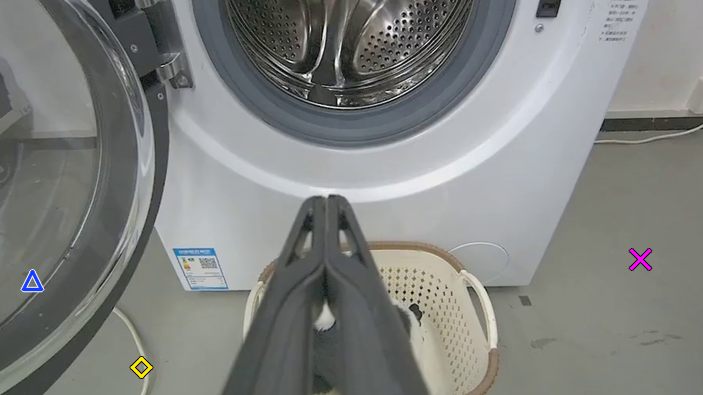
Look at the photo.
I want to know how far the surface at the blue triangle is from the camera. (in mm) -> 311 mm
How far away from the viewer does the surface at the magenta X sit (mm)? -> 746 mm
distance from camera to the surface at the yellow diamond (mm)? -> 593 mm
